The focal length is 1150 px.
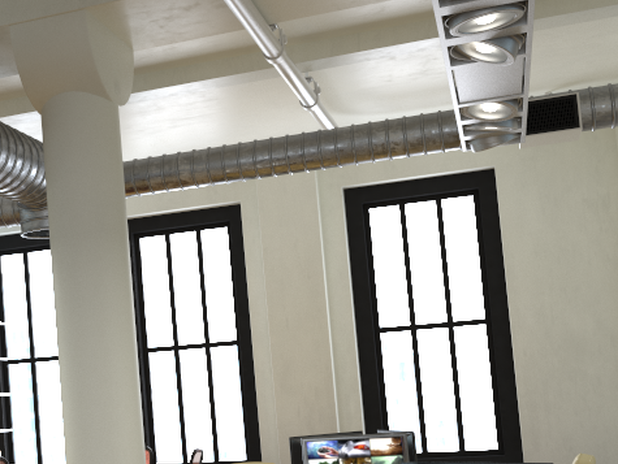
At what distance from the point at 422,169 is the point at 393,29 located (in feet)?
14.0

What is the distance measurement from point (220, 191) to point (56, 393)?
738 centimetres

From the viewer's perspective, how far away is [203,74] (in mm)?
9860

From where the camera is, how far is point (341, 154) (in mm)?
9759

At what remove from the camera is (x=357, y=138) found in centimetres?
973

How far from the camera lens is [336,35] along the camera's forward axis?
31.8ft

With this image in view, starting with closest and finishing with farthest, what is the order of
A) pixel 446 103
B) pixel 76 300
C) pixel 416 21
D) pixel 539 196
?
1. pixel 76 300
2. pixel 416 21
3. pixel 446 103
4. pixel 539 196

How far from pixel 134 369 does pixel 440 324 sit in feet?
22.7

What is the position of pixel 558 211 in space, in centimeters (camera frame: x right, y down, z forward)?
(251, -18, 1353)

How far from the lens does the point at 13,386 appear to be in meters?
19.7

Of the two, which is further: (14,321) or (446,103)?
(14,321)

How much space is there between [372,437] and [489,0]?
236 inches

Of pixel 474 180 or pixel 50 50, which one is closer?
pixel 50 50

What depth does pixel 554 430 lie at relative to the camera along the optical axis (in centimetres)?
1327

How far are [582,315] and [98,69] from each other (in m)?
7.49

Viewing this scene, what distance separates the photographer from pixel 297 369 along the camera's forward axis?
44.3 ft

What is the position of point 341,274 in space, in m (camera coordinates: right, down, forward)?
(0.35, 0.49, 13.78)

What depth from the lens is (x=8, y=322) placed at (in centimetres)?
1985

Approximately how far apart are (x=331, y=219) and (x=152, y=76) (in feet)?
14.4

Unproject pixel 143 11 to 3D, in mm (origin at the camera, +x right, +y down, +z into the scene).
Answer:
(-1028, -1407, 7467)

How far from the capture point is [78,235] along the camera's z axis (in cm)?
736

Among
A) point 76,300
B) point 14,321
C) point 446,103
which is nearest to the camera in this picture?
point 76,300

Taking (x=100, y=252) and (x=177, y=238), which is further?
(x=177, y=238)
